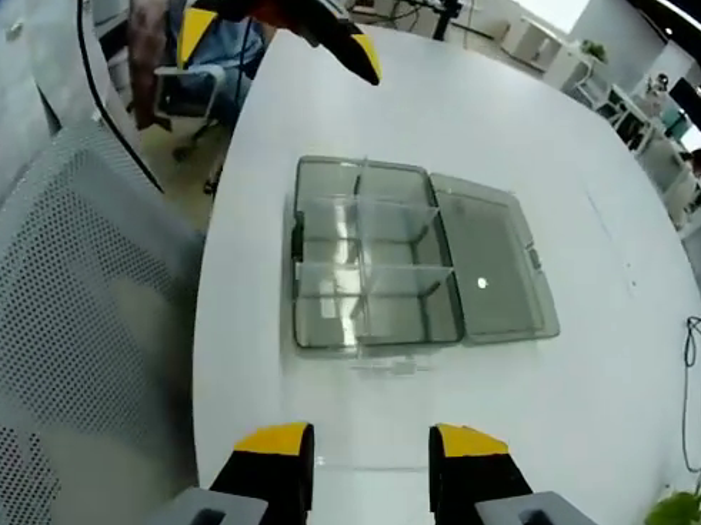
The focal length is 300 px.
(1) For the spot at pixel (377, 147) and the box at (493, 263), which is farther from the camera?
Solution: the spot at pixel (377, 147)
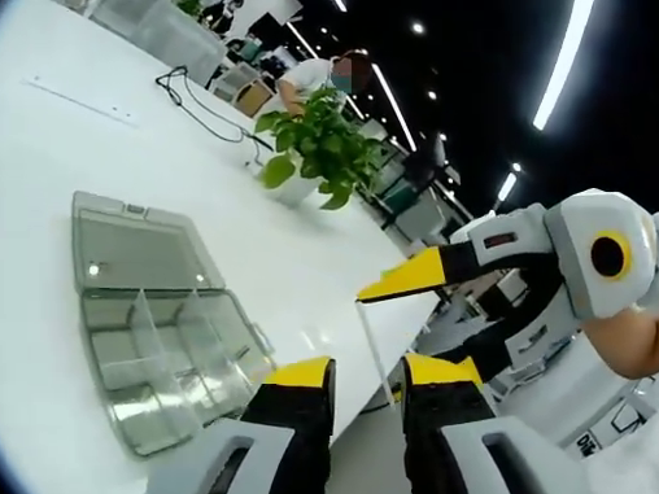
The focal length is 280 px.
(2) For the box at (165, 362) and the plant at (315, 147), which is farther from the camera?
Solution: the plant
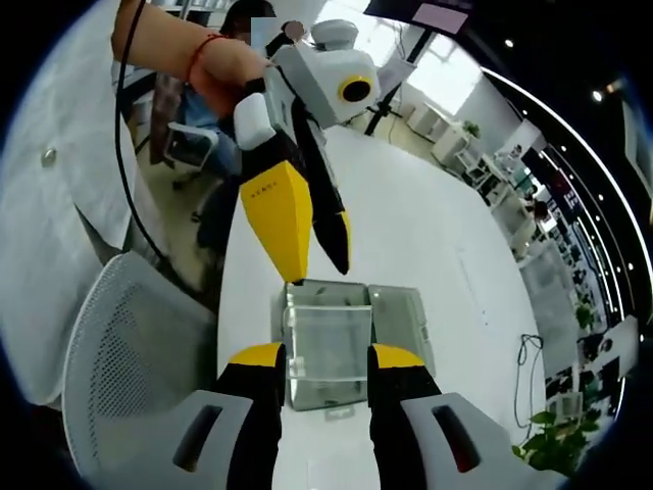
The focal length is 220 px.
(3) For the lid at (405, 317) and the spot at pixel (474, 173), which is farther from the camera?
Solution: the spot at pixel (474, 173)
